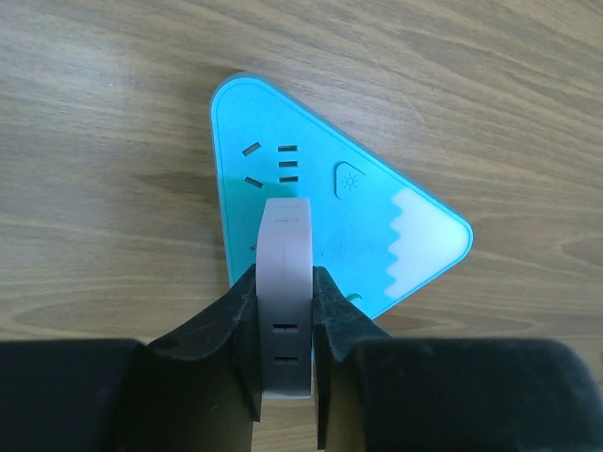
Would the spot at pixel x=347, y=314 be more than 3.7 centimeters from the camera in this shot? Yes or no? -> Yes.
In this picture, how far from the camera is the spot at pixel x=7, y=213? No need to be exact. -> Around 15 centimeters.
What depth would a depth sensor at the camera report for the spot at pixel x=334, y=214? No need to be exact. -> Around 15 centimeters.
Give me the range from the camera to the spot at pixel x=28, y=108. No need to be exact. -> Around 14 centimeters.
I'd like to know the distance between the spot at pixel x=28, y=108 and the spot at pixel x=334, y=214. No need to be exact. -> Around 13 centimeters.
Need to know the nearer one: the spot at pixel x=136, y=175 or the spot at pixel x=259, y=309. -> The spot at pixel x=259, y=309.
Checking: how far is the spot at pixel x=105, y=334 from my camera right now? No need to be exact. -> Around 19 centimeters.
